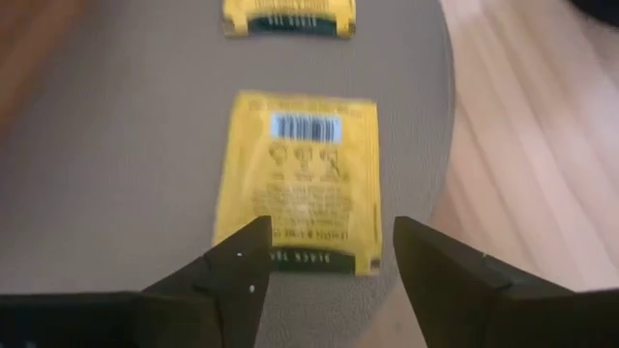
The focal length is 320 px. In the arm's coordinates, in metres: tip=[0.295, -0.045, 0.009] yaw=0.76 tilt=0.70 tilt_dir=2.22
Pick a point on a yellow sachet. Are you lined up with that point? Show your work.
Yellow sachet: pixel (300, 178)
Spot straight below the gripper: (330, 235)
Gap right in the image ≈ -0.012 m
Gap up in the image ≈ 0.022 m
Image right, in the arm's axes = (cos(yaw), sin(yaw)) = (cos(0.76), sin(0.76)) = (0.725, 0.689)
Image up, in the arm's axes = (-sin(yaw), cos(yaw)) = (-0.689, 0.725)
Move = gap right * image right + gap up * image up = -0.012 * (0.725, 0.689) + 0.022 * (-0.689, 0.725) = (-0.024, 0.008) m
New position = tip + move = (0.295, -0.045) + (-0.024, 0.008) = (0.271, -0.037) m
Length of the move = sqrt((-0.024)^2 + 0.008^2) = 0.025 m
Lined up (within 0.02 m)? 0.025 >= 0.02, so no
